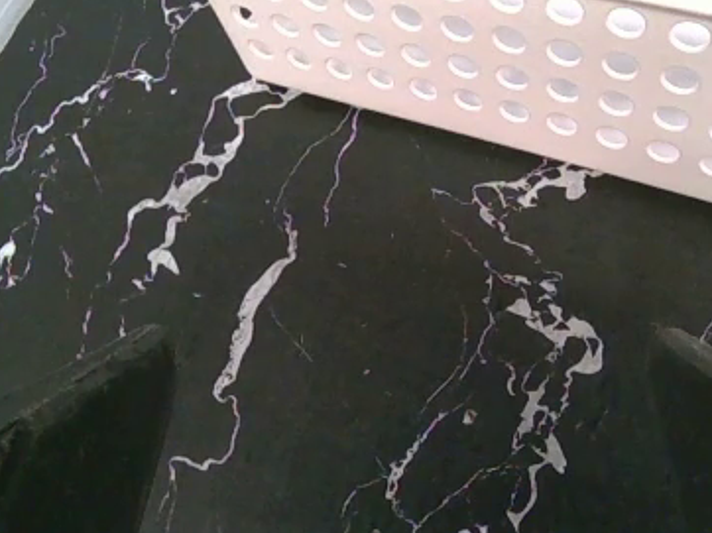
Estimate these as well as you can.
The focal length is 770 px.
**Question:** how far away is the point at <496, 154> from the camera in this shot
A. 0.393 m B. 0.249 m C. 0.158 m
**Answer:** B

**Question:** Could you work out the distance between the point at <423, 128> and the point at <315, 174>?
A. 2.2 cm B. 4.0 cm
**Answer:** B

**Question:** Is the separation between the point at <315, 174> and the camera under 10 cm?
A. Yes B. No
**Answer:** B

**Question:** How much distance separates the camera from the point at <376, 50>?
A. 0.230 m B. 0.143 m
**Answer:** A

